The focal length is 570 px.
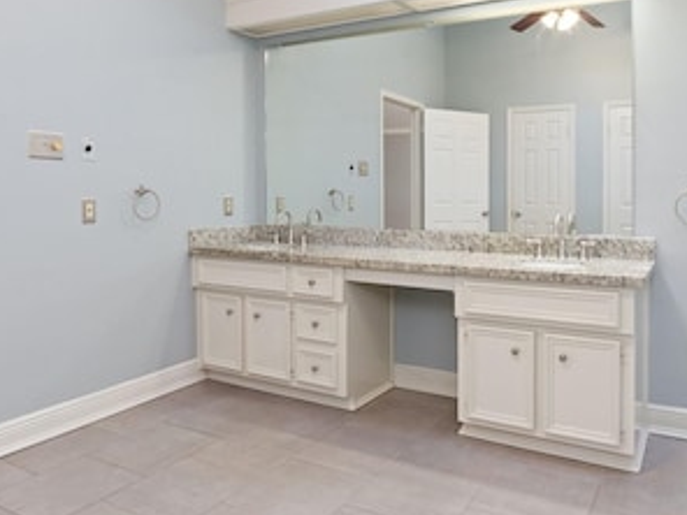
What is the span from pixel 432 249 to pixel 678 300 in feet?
4.07

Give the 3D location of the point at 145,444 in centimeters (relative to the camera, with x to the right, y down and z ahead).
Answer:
(-86, 81, 277)

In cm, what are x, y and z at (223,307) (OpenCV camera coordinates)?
(-66, 26, 341)

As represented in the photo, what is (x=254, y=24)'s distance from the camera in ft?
11.2

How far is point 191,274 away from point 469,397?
70.2 inches

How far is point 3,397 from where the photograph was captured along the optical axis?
8.91ft

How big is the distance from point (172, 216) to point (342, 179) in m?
1.00

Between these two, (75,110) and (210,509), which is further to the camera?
(75,110)

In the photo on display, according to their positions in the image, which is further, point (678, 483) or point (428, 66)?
point (428, 66)

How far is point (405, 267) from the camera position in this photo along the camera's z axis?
2.68 meters

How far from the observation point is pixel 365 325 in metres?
3.12

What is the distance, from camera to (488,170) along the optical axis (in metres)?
2.97

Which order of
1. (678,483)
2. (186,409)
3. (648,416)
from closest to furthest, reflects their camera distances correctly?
(678,483), (648,416), (186,409)

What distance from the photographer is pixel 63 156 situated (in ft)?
9.25

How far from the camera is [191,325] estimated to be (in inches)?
139

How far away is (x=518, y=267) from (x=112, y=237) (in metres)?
2.03

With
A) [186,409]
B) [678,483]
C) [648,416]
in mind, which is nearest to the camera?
[678,483]

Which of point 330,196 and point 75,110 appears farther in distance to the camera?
point 330,196

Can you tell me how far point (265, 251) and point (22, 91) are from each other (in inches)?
52.8

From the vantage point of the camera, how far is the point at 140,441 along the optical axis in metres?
2.80

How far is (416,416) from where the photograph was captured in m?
2.97

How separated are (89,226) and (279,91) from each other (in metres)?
1.47

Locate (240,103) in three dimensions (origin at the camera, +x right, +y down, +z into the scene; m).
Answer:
(-0.64, -1.01, 3.67)
